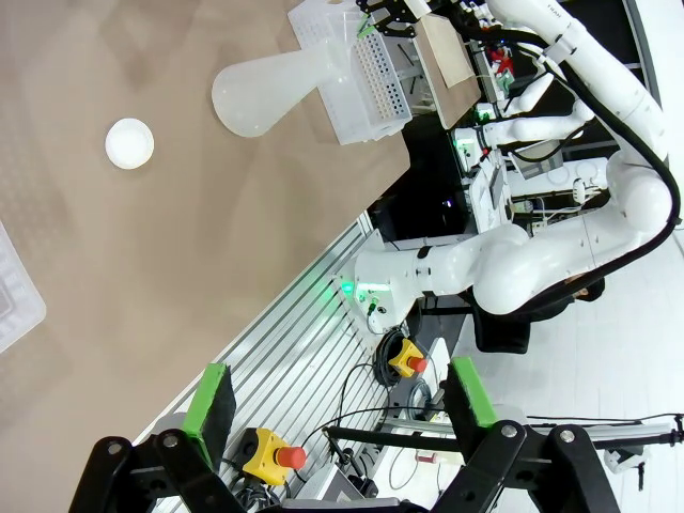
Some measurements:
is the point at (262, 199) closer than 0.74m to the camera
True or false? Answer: true
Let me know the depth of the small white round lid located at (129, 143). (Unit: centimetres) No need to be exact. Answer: 34
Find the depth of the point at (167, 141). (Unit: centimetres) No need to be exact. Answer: 39
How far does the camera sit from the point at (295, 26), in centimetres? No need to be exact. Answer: 59
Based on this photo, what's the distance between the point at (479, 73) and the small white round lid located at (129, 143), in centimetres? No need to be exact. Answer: 376
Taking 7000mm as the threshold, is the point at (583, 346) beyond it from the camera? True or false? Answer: false
